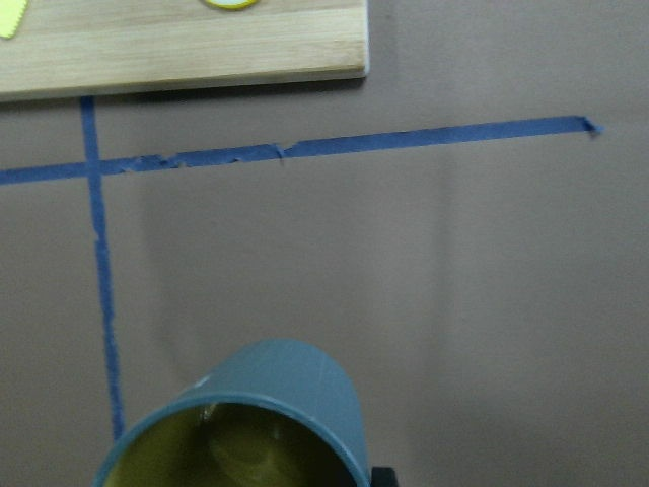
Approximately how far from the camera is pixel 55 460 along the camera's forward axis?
31.4cm

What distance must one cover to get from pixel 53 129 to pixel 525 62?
295 millimetres

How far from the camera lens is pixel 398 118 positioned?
0.920 feet

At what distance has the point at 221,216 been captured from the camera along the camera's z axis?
294 millimetres

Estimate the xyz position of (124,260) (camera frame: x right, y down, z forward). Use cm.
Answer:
(-13.0, 1.2, 30.1)

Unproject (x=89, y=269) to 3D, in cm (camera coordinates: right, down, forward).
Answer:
(-15.3, 1.8, 30.4)

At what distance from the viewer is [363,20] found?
0.26 metres

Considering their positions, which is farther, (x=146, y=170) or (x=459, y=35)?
(x=146, y=170)

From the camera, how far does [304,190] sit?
289 mm

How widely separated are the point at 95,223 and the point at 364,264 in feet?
0.57

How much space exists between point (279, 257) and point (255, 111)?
0.09 meters

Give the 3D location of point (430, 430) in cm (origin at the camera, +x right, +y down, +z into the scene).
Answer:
(6.4, 11.6, 28.8)

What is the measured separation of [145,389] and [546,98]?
30.5 centimetres

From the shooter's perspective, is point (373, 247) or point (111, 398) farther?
point (111, 398)

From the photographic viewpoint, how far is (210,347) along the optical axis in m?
0.30

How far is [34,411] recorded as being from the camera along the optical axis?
0.31m

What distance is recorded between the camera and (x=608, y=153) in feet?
0.89

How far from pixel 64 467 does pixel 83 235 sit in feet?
0.52

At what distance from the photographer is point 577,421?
0.28 m

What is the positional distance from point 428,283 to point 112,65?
231mm
